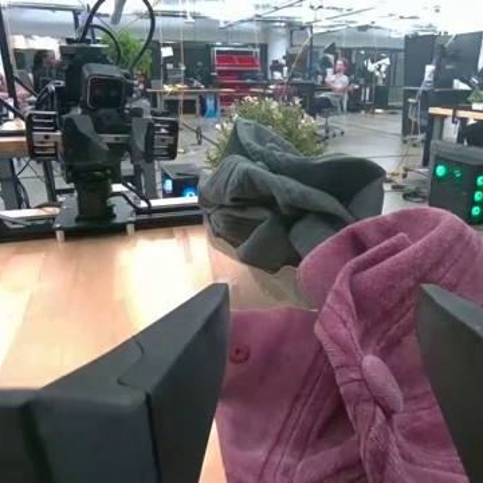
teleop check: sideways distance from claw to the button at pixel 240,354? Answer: Should be 2.6 cm left.
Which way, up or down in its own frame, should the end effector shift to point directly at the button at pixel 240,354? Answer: Shift down.
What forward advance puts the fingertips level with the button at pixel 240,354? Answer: I'd say 5.2 cm.
